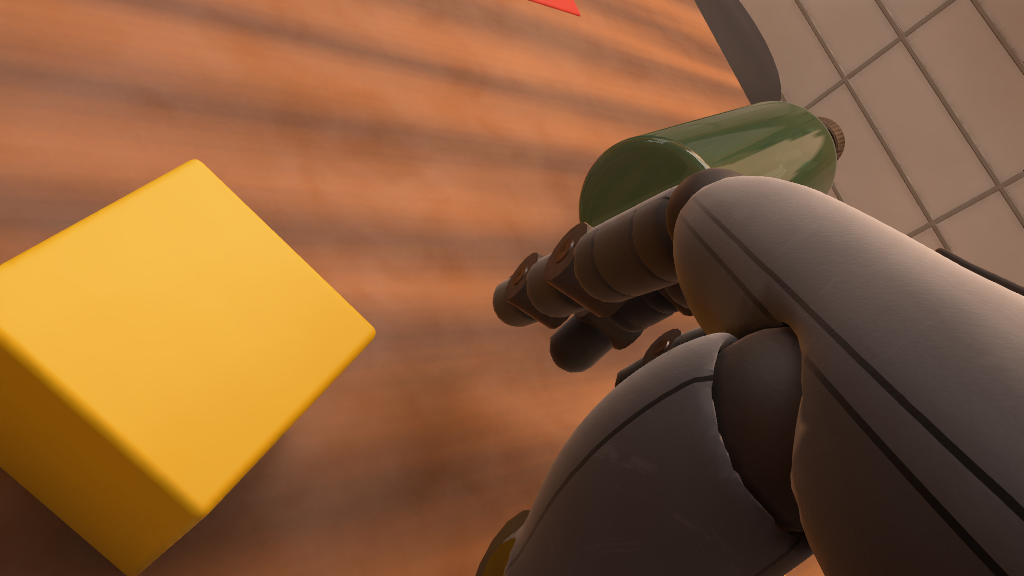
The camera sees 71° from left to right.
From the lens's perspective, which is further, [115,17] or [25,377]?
[115,17]

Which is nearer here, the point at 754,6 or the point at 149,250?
the point at 149,250

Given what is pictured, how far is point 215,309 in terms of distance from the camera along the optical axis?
139mm

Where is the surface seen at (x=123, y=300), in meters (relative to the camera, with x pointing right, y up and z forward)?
(-0.069, -0.002, 0.129)

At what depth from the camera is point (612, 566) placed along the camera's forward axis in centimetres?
9.0

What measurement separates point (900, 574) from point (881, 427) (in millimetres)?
13

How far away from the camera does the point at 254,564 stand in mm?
173

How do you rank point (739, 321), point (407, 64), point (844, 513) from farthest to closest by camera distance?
point (407, 64)
point (739, 321)
point (844, 513)

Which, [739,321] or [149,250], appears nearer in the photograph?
[739,321]

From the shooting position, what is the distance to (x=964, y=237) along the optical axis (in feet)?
3.355

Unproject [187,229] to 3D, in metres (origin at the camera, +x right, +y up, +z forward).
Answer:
(-0.064, 0.012, 0.143)

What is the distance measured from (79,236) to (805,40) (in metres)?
1.258

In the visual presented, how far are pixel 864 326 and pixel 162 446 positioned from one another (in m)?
0.108

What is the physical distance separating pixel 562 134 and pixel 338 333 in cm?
21.3

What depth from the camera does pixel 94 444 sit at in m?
0.122

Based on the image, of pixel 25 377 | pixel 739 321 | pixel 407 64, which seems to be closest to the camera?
pixel 739 321

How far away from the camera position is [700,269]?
0.362ft

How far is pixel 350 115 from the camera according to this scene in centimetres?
26.3

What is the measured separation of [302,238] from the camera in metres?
0.225

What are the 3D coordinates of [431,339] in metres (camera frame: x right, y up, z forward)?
(-0.026, -0.017, 0.236)

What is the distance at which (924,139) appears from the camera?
1.057 m

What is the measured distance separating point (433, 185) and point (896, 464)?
224 millimetres
